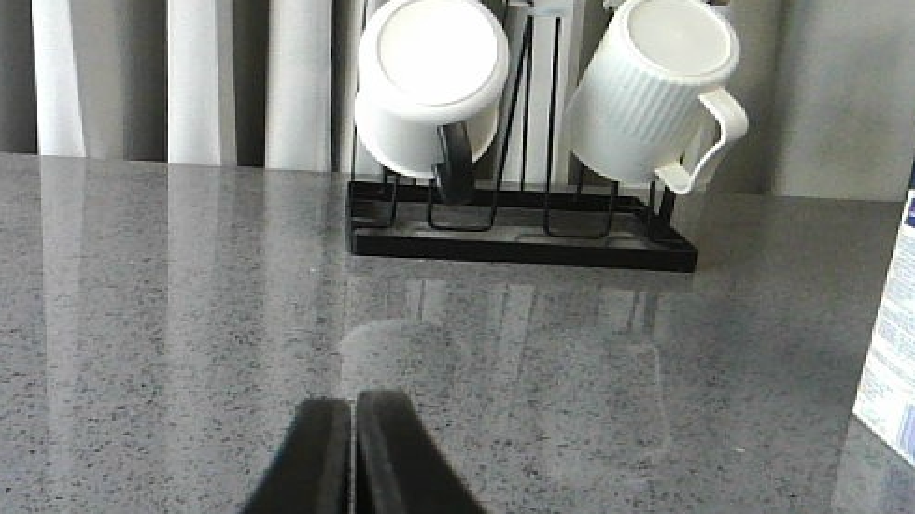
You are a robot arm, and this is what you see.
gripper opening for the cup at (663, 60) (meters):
0.099
